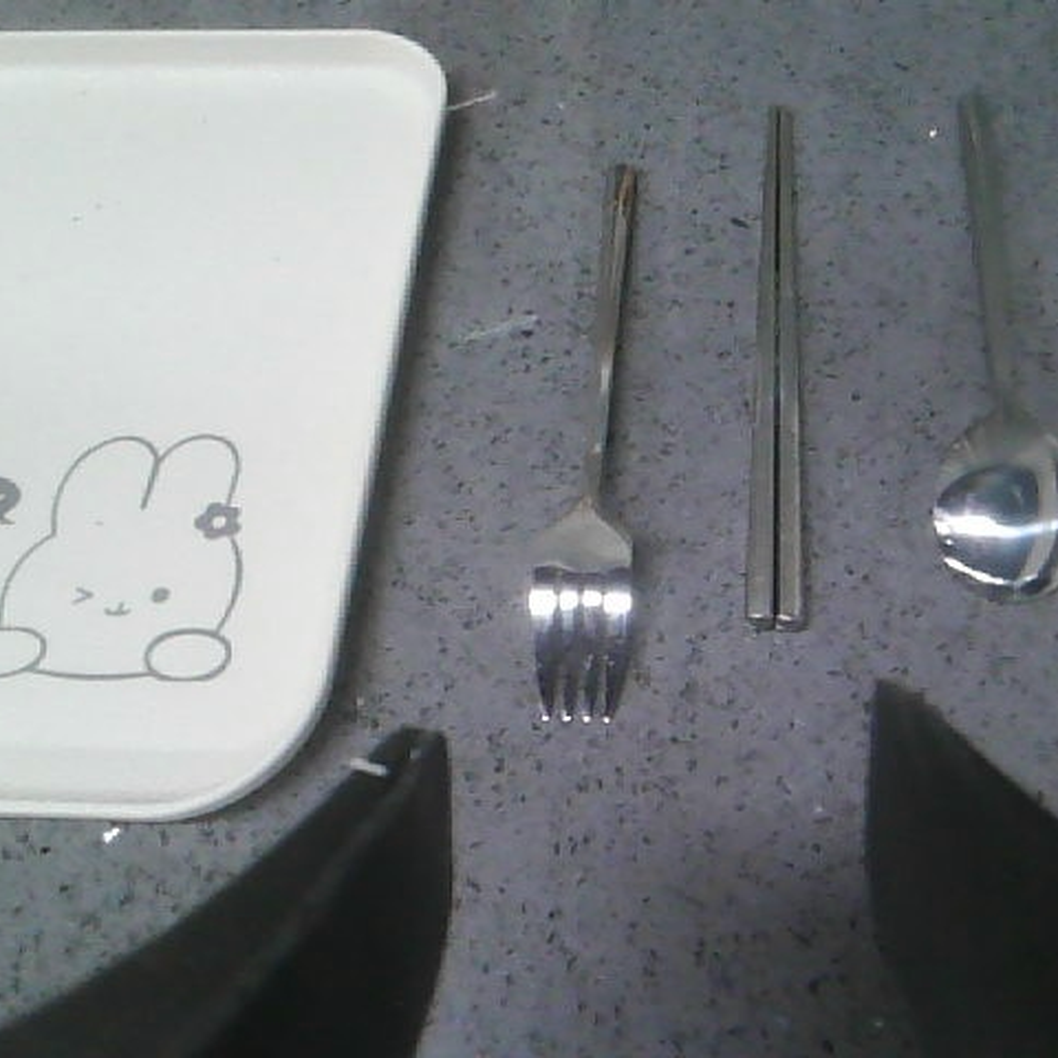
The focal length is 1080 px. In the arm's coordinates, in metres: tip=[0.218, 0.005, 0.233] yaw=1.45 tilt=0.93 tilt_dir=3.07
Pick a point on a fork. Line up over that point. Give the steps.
Fork: pixel (578, 596)
Going straight down, the gripper lands at: (711, 995)
Error right in the image ≈ -0.029 m
Error up in the image ≈ 0.089 m
Image right, in the arm's axes = (cos(yaw), sin(yaw)) = (cos(1.45), sin(1.45)) = (0.121, 0.993)
Image up, in the arm's axes = (-sin(yaw), cos(yaw)) = (-0.993, 0.121)
Move = error right · image right + error up · image up = -0.029 · (0.121, 0.993) + 0.089 · (-0.993, 0.121) = (-0.092, -0.018) m
Target = tip + move = (0.218, 0.005) + (-0.092, -0.018) = (0.126, -0.013) m
Distance to move = √((-0.092)² + (-0.018)²) = 0.094 m
Lined up already (within 0.02 m)? 0.094 ≥ 0.02, so no
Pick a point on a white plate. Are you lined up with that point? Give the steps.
White plate: pixel (188, 210)
Going straight down, the gripper lands at: (711, 995)
Error right in the image ≈ -0.155 m
Error up in the image ≈ 0.228 m
Image right, in the arm's axes = (cos(yaw), sin(yaw)) = (cos(1.45), sin(1.45)) = (0.121, 0.993)
Image up, in the arm's axes = (-sin(yaw), cos(yaw)) = (-0.993, 0.121)
Move = error right · image right + error up · image up = -0.155 · (0.121, 0.993) + 0.228 · (-0.993, 0.121) = (-0.245, -0.126) m
Target = tip + move = (0.218, 0.005) + (-0.245, -0.126) = (-0.027, -0.121) m
Distance to move = √((-0.245)² + (-0.126)²) = 0.276 m
Lined up (within 0.02 m)? 0.276 ≥ 0.02, so no
